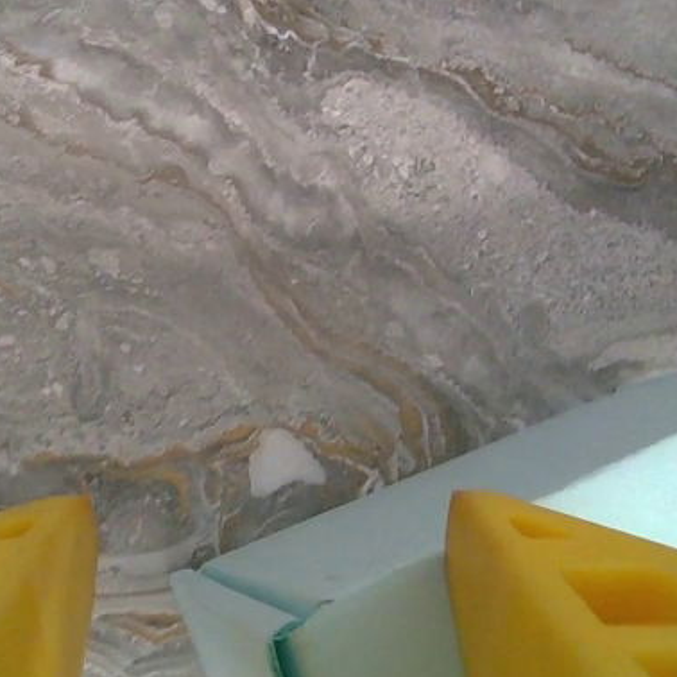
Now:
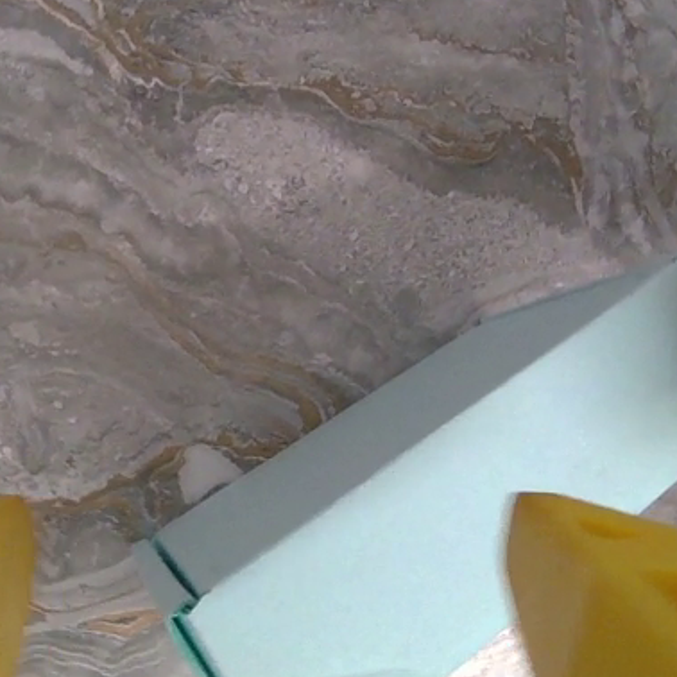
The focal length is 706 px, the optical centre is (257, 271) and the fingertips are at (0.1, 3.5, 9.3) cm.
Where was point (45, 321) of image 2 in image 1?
[129, 253]
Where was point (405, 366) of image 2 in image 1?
[526, 389]
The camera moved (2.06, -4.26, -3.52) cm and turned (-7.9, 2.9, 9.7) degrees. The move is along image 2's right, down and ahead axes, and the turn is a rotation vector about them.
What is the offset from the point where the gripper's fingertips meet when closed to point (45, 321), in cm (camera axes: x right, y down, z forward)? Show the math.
In image 1: (129, 253)
Lens distortion: small
Without the rotation = (129, 253) rotated by (7.9, -2.9, -9.7) degrees = (81, 180)
Parallax in y = 180 − 321 = -141 px
Pixels from centre = 180 − 271 = -91 px
Depth = (focal length × move down − pixels from centre × move ahead) ÷ parallax = (706 × (-4.26) − (-91) × (-3.52)) ÷ (-141) = (-3007.56 − 320.32) ÷ (-141) = -3327.88 ÷ (-141) = 23.6 cm
Right of the camera = (x − centre x) × depth ÷ focal length = (45 − 257) × 23.6 ÷ 706 = -7.1 cm
Down from the camera = (y − centre y) × depth ÷ focal length = (321 − 271) × 23.6 ÷ 706 = 1.7 cm
From the fingertips = (right, down, depth) − fingertips = (-7.1, 1.7, 23.6) − (0.1, 3.5, 9.3) = (-7.2, -1.8, 14.3) cm
Between the fingers? no
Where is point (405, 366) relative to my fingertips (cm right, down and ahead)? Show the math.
In image 1: (526, 389)
Lens distortion: small
Without the rotation = (526, 389) rotated by (7.9, -2.9, -9.7) degrees = (491, 247)
Parallax in y = 247 − 366 = -119 px
Pixels from centre = 247 − 271 = -24 px
Depth = (focal length × move down − pixels from centre × move ahead) ÷ parallax = (706 × (-4.26) − (-24) × (-3.52)) ÷ (-119) = (-3007.56 − 84.48) ÷ (-119) = -3092.04 ÷ (-119) = 26.0 cm
Right of the camera = (x − centre x) × depth ÷ focal length = (405 − 257) × 26.0 ÷ 706 = 5.5 cm
Down from the camera = (y − centre y) × depth ÷ focal length = (366 − 271) × 26.0 ÷ 706 = 3.5 cm
From the fingertips = (right, down, depth) − fingertips = (5.5, 3.5, 26.0) − (0.1, 3.5, 9.3) = (5.4, 0.0, 16.7) cm
Between the fingers? no
